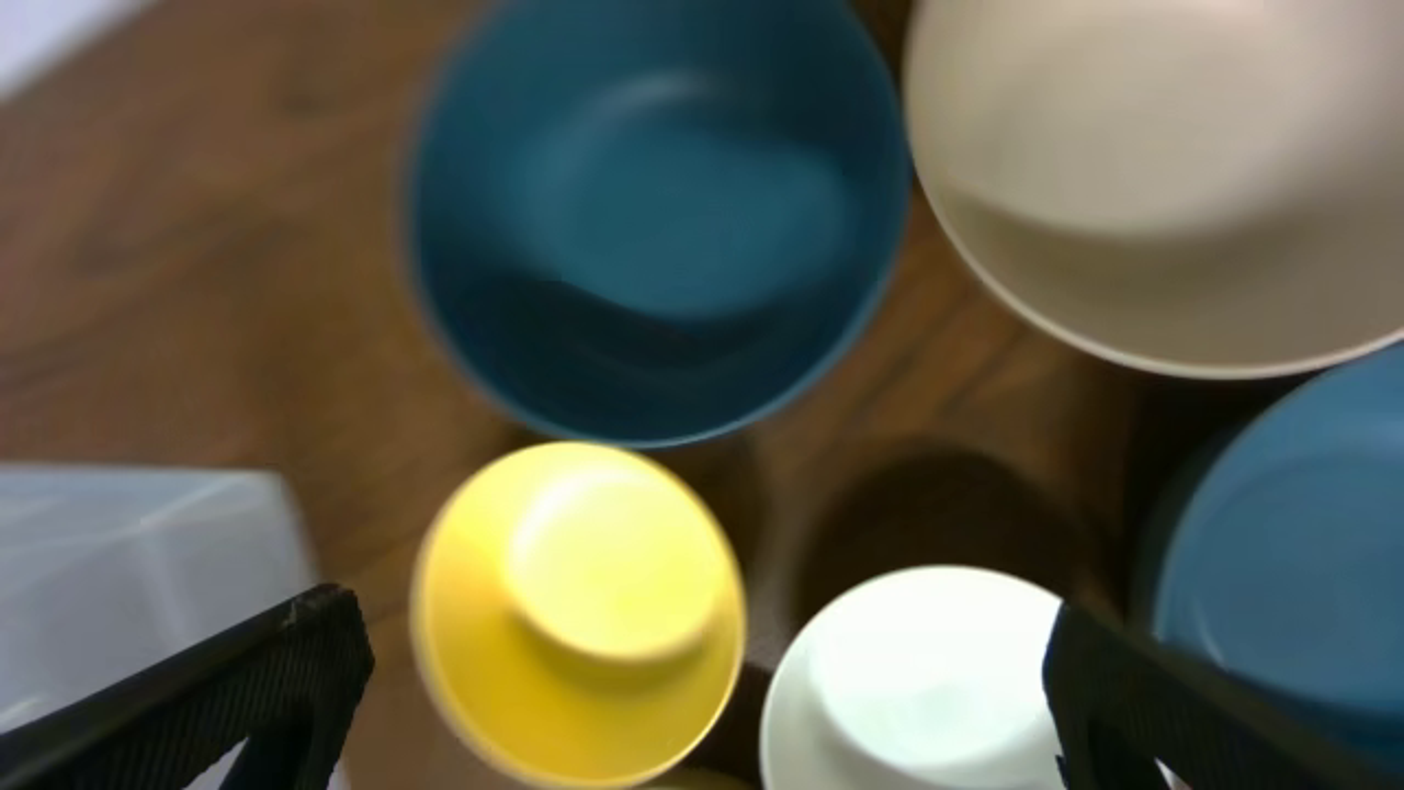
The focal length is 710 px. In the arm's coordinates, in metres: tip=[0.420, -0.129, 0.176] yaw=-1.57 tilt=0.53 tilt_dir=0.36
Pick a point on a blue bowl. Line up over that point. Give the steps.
Blue bowl: at (661, 209)
Going straight down, the gripper lands at: (794, 511)
Error right in the picture: about -0.051 m
Error up in the picture: about 0.119 m
Picture right, in the arm's axes = (cos(yaw), sin(yaw)) = (cos(-1.57), sin(-1.57)) = (0.001, -1.000)
Picture up, in the arm's axes = (-sin(yaw), cos(yaw)) = (1.000, 0.001)
Move = error right * picture right + error up * picture up = -0.051 * (0.001, -1.000) + 0.119 * (1.000, 0.001) = (0.119, 0.051) m
New position = tip + move = (0.420, -0.129) + (0.119, 0.051) = (0.539, -0.078) m
Distance to move = sqrt(0.119^2 + 0.051^2) = 0.129 m
Lined up before the move (within 0.02 m)? 0.129 >= 0.02, so no
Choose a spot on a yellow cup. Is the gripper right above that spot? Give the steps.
Yellow cup: at (578, 602)
Going straight down, the gripper lands at: (794, 511)
Error right in the picture: about -0.087 m
Error up in the picture: about -0.039 m
Picture right, in the arm's axes = (cos(yaw), sin(yaw)) = (cos(-1.57), sin(-1.57)) = (0.001, -1.000)
Picture up, in the arm's axes = (-sin(yaw), cos(yaw)) = (1.000, 0.001)
Move = error right * picture right + error up * picture up = -0.087 * (0.001, -1.000) + (-0.039) * (1.000, 0.001) = (-0.039, 0.087) m
New position = tip + move = (0.420, -0.129) + (-0.039, 0.087) = (0.381, -0.042) m
Distance to move = sqrt((-0.039)^2 + 0.087^2) = 0.095 m
Lined up (within 0.02 m)? 0.095 >= 0.02, so no
